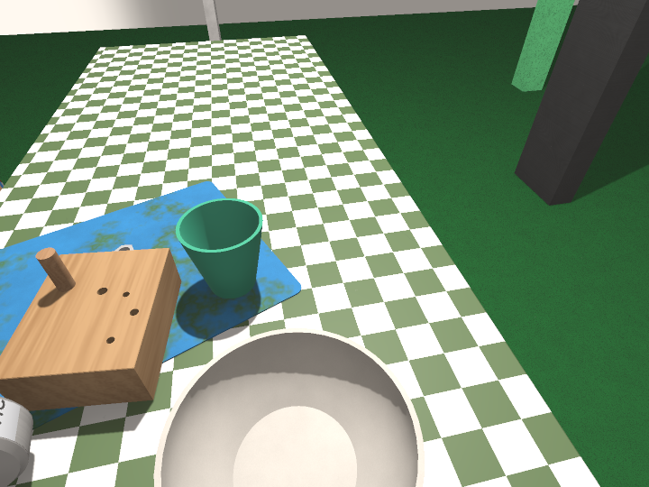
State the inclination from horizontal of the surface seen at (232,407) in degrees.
47
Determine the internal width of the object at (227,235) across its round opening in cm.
7.3
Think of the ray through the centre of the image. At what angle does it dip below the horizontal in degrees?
42
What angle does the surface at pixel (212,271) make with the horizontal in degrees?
78
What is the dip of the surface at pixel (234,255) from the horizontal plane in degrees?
79
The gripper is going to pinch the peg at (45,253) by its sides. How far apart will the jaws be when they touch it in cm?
1.4
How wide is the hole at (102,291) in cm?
0.9
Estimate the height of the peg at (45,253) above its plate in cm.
4.0
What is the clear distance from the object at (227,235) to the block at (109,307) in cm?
2.1
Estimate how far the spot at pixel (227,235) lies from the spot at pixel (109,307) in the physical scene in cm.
13.0
